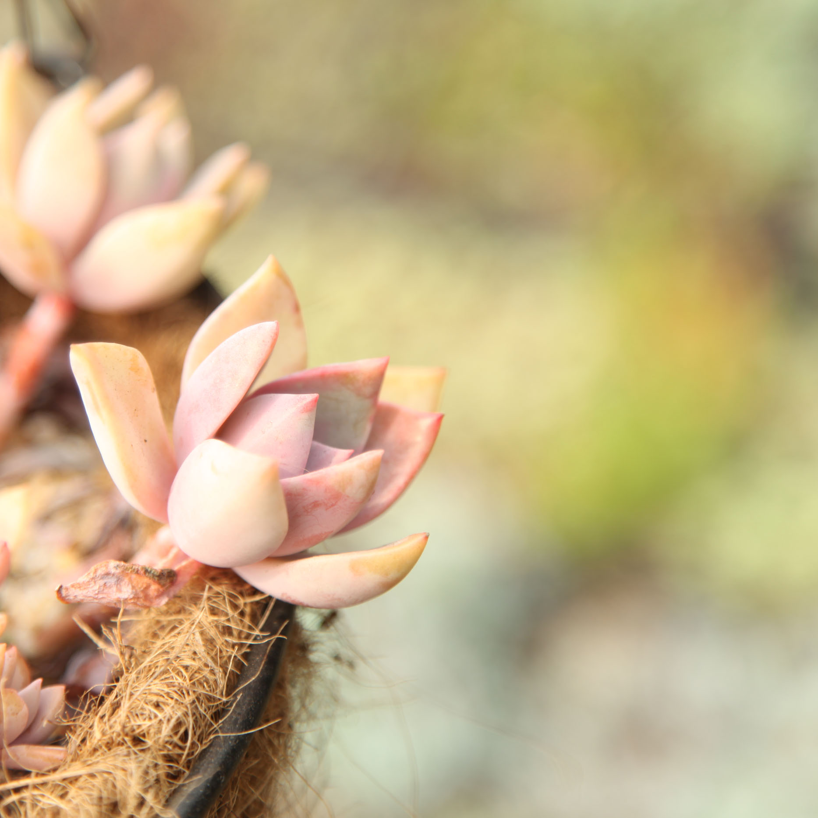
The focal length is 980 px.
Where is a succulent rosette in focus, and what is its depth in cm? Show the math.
Position in the image: (264, 449)
Edge pixels: (76, 346), (426, 537)
Size in the image = √((426 − 76)² + (537 − 346)²) = 399 px
Physical size ≈ 5.0 cm
Distance = focal length × physical size / size in the image = 980 × 5.0 / 399 = 12.3 cm
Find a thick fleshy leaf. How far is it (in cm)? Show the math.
Position in the image: (335, 575)
Edge pixels: (249, 582), (416, 561)
Size in the image = √((416 − 249)² + (582 − 561)²) = 168 px
Physical size ≈ 2.1 cm
Distance = focal length × physical size / size in the image = 980 × 2.1 / 168 = 12.2 cm
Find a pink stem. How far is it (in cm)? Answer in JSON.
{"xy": [12, 381], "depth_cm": 17.0}
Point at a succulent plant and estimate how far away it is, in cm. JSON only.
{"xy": [80, 222], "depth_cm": 15.2}
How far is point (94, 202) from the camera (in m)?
0.151
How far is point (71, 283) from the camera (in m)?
0.157
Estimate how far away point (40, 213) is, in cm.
15.1
